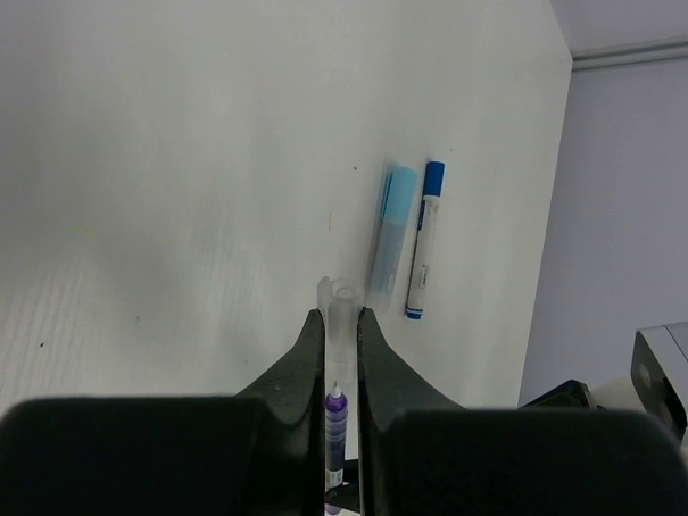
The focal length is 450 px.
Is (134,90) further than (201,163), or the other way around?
(201,163)

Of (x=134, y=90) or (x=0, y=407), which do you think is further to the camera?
(x=134, y=90)

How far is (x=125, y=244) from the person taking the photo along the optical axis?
0.199 m

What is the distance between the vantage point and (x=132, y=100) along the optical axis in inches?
7.65

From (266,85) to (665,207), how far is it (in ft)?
2.432

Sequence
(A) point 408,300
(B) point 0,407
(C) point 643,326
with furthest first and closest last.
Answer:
(C) point 643,326, (A) point 408,300, (B) point 0,407

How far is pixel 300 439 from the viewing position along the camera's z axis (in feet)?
0.223

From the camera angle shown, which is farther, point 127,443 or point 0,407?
point 0,407

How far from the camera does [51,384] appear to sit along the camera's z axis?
0.182 m

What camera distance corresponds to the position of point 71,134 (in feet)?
0.580

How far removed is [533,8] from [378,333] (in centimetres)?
63.0

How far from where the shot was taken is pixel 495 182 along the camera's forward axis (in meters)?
0.548

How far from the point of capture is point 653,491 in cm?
3.0

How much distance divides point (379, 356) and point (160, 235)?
150 millimetres

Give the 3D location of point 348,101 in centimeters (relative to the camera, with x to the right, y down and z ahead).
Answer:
(0.3, -10.8, 30.9)

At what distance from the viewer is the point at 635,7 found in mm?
665

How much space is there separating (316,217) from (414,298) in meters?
0.147

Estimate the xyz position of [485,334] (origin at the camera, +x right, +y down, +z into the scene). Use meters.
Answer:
(0.186, 0.102, 0.587)

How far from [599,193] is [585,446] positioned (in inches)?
34.52

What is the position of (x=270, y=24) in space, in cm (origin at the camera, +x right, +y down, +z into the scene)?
(-4.1, -13.0, 24.8)

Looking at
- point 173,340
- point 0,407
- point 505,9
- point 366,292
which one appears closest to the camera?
point 0,407

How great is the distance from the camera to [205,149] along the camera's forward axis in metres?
0.225

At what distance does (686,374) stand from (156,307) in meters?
0.225
